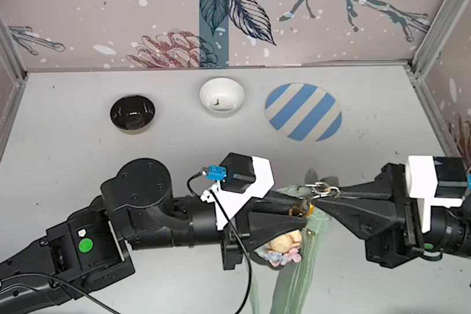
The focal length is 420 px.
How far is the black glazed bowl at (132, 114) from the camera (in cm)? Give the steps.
Physical span ≈ 11.5 cm
Endpoints: (110, 114), (155, 114)
Apparent span = 155 - 110 = 45 px
Depth = focal length * physical span / apparent span = 420 * 11.5 / 45 = 107.3 cm
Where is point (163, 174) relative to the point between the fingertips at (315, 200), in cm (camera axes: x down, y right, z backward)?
-3.6, -16.5, 3.9
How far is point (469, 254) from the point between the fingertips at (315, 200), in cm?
17.4
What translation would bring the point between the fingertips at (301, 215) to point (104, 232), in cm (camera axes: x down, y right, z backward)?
1.0, -22.8, 3.3
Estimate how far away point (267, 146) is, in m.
1.075
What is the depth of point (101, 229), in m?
0.470
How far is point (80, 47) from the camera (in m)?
1.225
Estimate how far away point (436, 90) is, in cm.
122.2
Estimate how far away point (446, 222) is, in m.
0.448
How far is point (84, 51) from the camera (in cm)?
122.8
